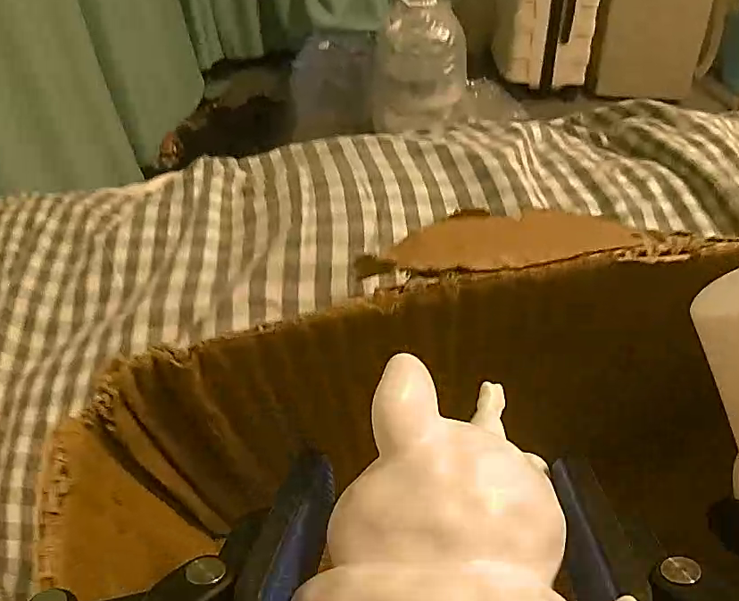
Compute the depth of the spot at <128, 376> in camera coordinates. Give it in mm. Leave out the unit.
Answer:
131
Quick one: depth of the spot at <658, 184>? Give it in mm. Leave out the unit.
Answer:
364
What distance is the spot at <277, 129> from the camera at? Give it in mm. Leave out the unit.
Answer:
1600
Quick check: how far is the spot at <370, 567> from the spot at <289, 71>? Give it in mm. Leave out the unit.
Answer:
2005
